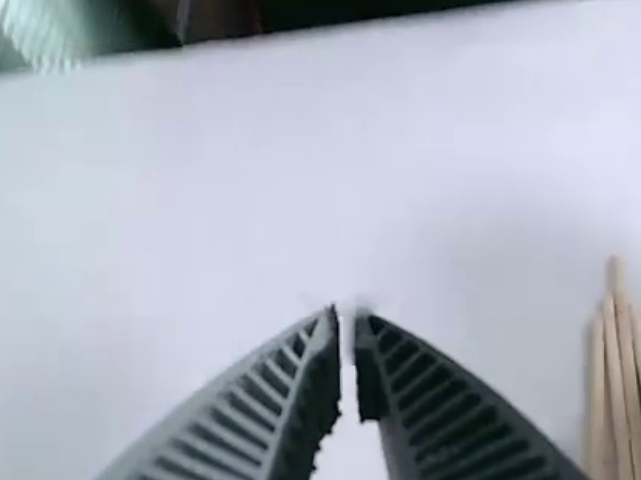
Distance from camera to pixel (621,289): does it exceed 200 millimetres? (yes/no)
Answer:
yes
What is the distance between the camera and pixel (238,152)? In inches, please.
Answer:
16.7
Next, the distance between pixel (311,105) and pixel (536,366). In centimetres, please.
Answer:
21.3
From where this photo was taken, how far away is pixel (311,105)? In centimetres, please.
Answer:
43.3
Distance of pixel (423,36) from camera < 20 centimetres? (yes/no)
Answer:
no
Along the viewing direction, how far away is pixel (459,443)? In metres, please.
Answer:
0.095
